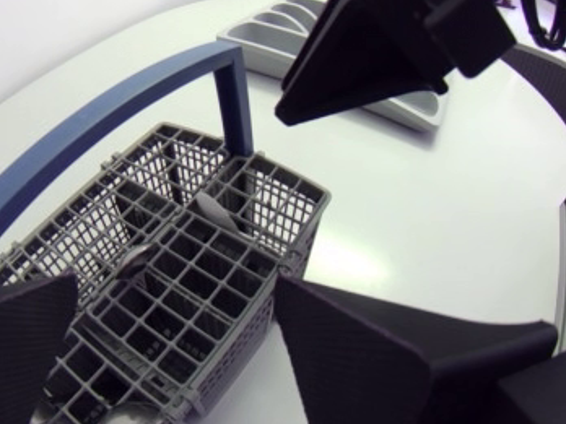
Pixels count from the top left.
Input: Is the spot at (31,182) nearer to the point the photo was taken from than the dark wedge at (340,75)?
Output: Yes
Input: I'd like to know which is nearer the camera: the spot at (139,419) or the spot at (360,186).
Output: The spot at (139,419)
Input: Need depth of the spot at (5,210) from the camera.
Output: 3.8 inches
Input: What's the camera depth reading for the spot at (106,202)?
Output: 9.1 inches
